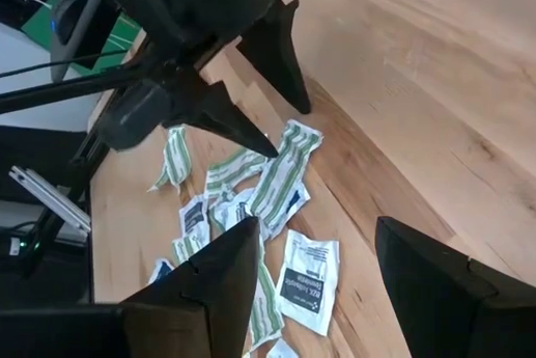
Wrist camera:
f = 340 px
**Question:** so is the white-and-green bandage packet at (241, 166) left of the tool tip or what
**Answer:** Yes.

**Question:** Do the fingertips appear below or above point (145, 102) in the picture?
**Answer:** Below.

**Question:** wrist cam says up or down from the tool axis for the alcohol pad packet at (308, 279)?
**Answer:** Down.

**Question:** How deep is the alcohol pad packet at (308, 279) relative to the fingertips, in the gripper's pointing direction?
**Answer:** 3.4 inches.

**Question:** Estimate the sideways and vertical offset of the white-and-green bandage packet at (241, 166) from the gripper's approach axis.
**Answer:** Left 2.2 inches / down 1.9 inches.

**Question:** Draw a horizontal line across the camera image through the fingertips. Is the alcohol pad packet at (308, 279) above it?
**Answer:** No.

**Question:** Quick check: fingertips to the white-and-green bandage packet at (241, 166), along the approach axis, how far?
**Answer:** 7.6 inches.

